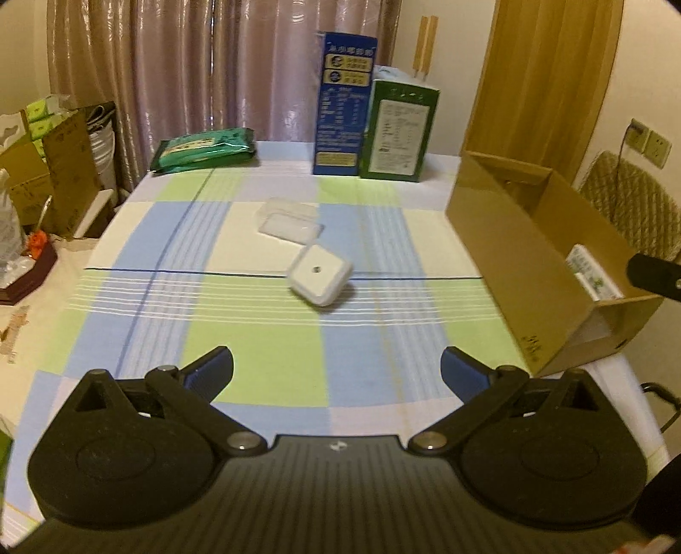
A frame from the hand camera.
[request] What is the depth value of the surface at 189,177?
[reply] Close to 545mm.
[request] Estimate the camera's range to the surface at 193,206.
[reply] Roughly 479mm.
[request] Please report the distance between the lens and the surface at 225,75.
[reply] It's about 1168mm away.
[request] Camera distance of the surface at 254,18?
[reply] 1024mm from the camera.
[request] Does the surface at 402,377 appear deeper in the image than the surface at 269,99? True or false?
[reply] false
[request] How far is the surface at 130,343 from me, looking through this camera?
[reply] Maybe 286mm.
[request] distance from the surface at 130,343 to the surface at 254,18?
[reply] I get 1408mm.
